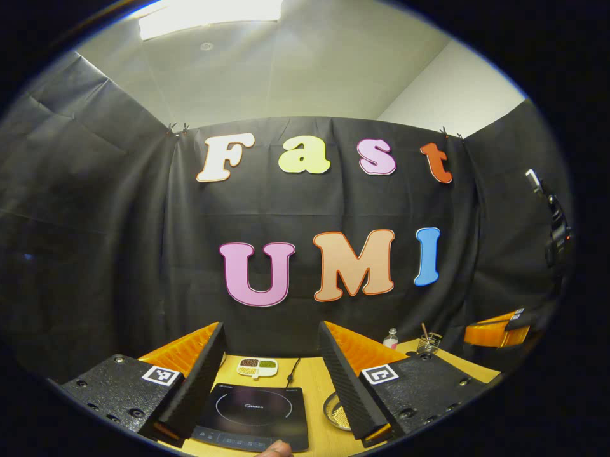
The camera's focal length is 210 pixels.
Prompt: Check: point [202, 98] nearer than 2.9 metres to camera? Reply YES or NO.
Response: YES

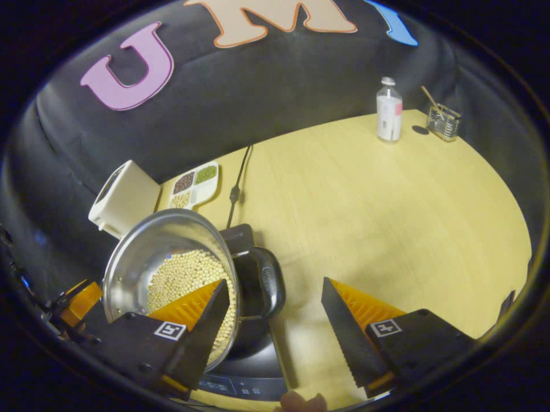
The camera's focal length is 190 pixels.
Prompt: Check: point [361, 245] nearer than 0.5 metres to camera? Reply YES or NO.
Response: YES

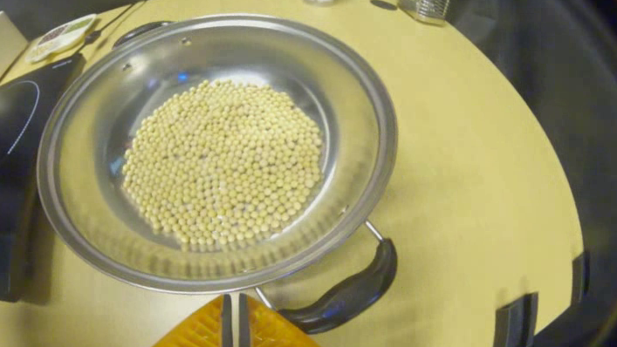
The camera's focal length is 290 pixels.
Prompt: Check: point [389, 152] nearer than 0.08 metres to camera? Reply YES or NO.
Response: NO

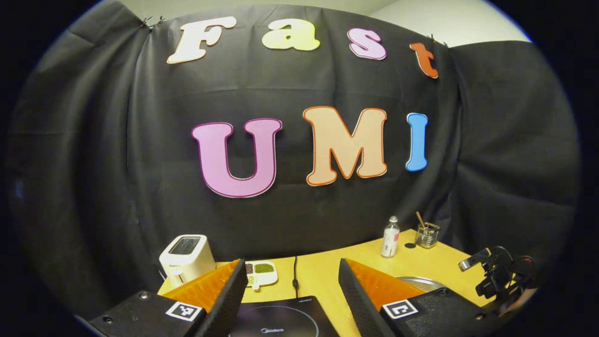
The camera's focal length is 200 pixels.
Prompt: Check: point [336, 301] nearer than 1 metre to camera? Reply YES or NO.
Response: YES

